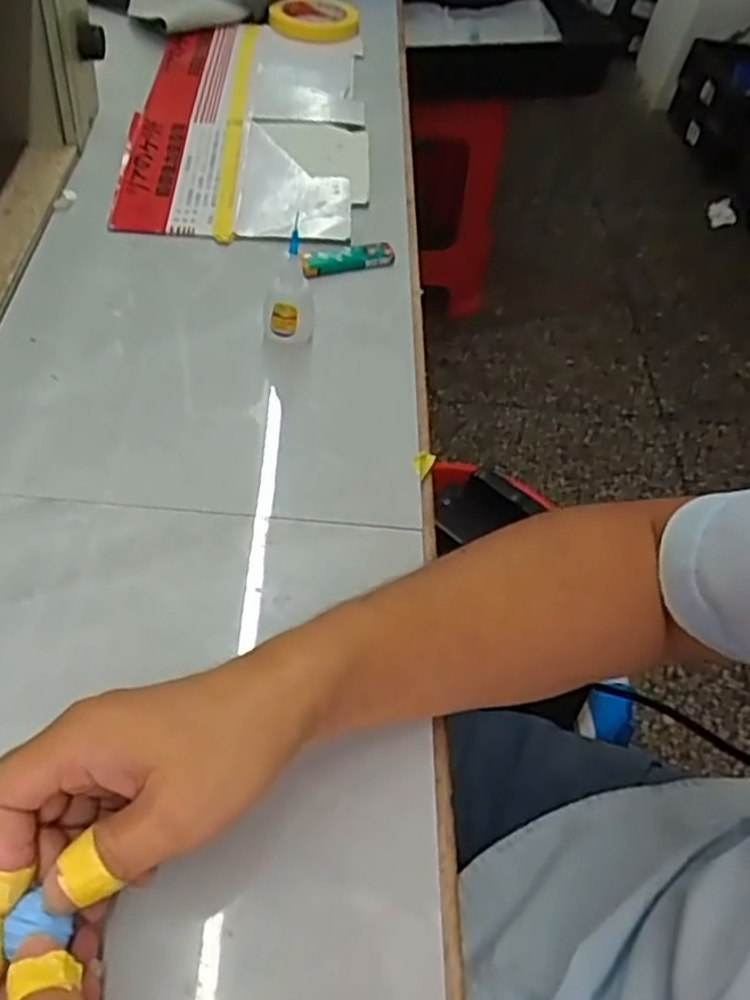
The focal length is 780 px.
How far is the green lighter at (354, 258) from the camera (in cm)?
64.4
